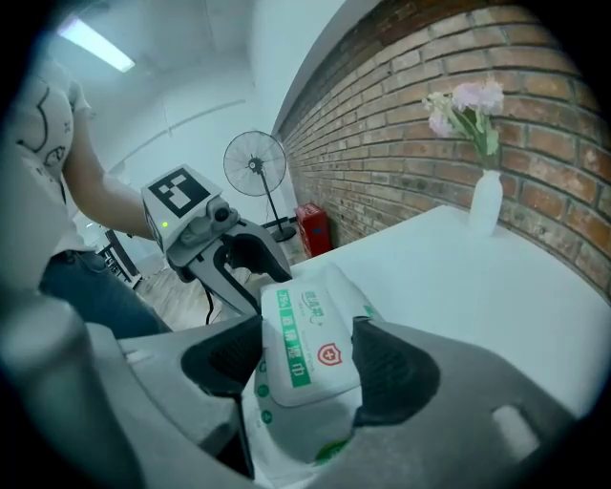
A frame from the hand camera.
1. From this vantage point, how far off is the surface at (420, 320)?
Approximately 12.2 cm.
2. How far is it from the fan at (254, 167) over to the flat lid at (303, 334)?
Approximately 193.8 cm.
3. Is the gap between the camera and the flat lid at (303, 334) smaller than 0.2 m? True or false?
True.
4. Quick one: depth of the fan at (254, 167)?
Approximately 161.1 cm.
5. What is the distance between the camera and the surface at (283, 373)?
Approximately 8.5 cm.
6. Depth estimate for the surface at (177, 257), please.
Approximately 12.3 cm.
